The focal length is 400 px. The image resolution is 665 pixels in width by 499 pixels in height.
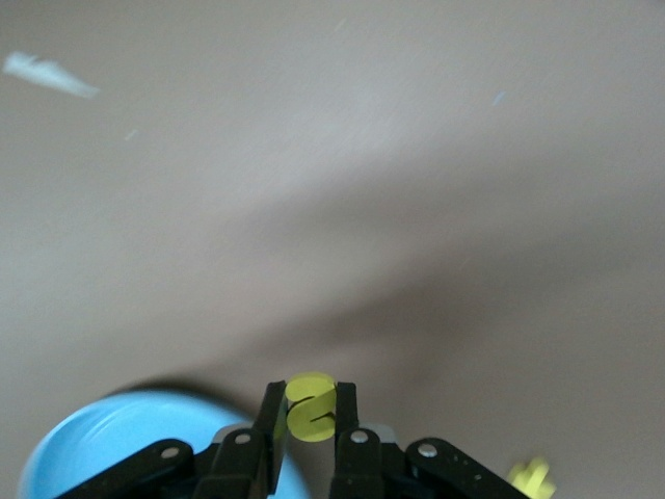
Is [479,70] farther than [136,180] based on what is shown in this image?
No

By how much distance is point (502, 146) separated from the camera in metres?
0.229

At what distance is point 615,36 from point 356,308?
0.679 ft

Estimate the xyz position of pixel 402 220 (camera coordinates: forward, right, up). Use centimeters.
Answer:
(24.2, 4.0, 2.0)

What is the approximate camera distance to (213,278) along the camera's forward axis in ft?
0.845

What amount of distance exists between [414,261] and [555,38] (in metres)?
0.143

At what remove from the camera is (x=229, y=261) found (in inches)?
10.03

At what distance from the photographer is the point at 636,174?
8.93 inches

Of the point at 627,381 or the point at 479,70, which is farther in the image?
the point at 627,381

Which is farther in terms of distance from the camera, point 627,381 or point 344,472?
point 627,381

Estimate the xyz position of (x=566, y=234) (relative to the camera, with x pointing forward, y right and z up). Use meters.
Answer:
(0.236, 0.137, 0.012)

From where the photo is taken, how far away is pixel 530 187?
0.763ft

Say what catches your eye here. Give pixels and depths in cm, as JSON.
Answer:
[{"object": "blue plate", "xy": [114, 441], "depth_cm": 27.8}]

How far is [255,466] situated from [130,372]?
0.211 m

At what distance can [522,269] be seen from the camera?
24.3 cm

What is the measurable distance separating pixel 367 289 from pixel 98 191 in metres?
0.180

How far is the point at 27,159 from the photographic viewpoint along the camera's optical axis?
250 millimetres

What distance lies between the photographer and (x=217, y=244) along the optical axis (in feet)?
0.830
